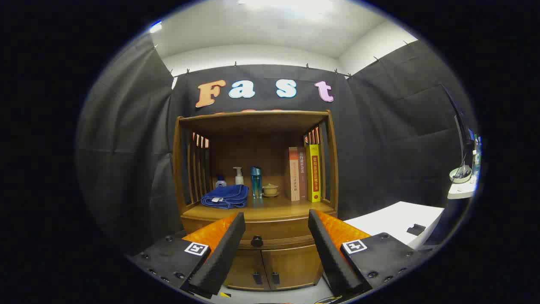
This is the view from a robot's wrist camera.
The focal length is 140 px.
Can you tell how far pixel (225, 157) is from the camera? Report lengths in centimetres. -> The depth is 78.9 cm.
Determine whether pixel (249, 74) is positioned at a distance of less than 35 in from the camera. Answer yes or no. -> no
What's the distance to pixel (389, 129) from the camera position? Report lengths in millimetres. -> About 900 mm.
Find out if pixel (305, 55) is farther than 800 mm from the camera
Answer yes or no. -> yes
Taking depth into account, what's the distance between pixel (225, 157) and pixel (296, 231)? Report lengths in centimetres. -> Straight line: 59.1 cm.
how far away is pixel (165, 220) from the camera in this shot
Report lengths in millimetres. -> Roughly 784 mm.
